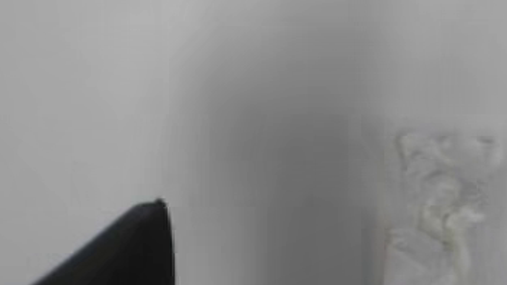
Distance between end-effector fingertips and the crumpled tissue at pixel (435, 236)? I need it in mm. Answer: From the fingertips, the distance to the crumpled tissue at pixel (435, 236) comes to 192 millimetres.
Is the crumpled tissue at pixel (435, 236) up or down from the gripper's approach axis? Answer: In gripper coordinates, the vertical direction toward the crumpled tissue at pixel (435, 236) is down.
